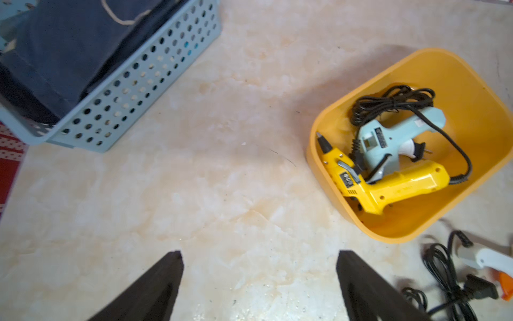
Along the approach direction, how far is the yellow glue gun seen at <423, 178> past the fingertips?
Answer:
11.3 centimetres
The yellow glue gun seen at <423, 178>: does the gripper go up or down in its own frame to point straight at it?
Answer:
down
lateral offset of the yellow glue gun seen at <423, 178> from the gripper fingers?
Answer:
right by 18.8 centimetres
